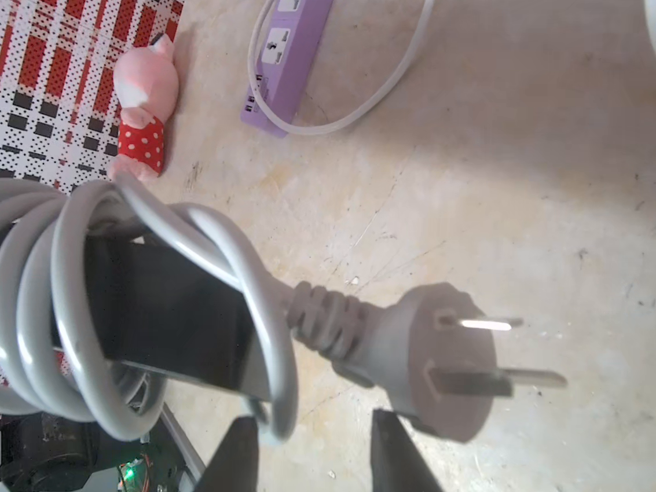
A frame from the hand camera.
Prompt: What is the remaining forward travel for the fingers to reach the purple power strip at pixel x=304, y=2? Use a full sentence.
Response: Along the tool axis, the purple power strip at pixel x=304, y=2 sits beyond the tool tip by 365mm.

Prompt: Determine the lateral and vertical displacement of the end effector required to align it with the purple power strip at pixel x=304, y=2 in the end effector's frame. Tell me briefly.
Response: Go 10mm to the left and 101mm up.

